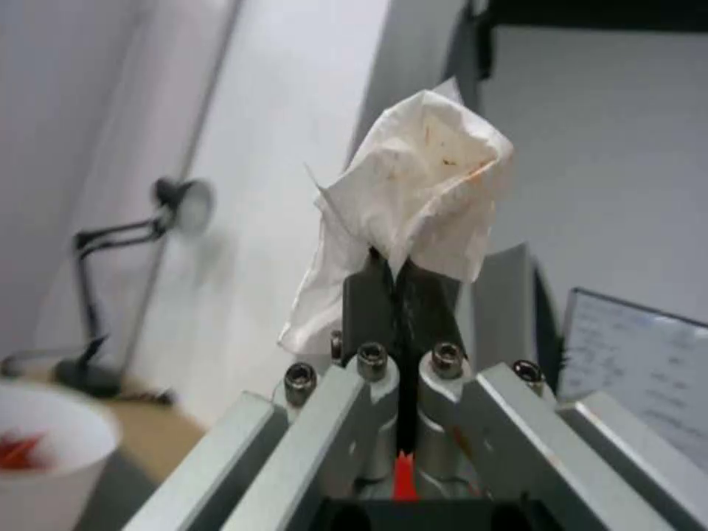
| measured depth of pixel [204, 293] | 103 centimeters |
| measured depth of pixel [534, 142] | 290 centimeters |
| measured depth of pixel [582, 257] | 260 centimeters |
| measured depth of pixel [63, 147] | 114 centimeters |
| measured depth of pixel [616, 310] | 227 centimeters |
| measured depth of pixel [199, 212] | 90 centimeters |
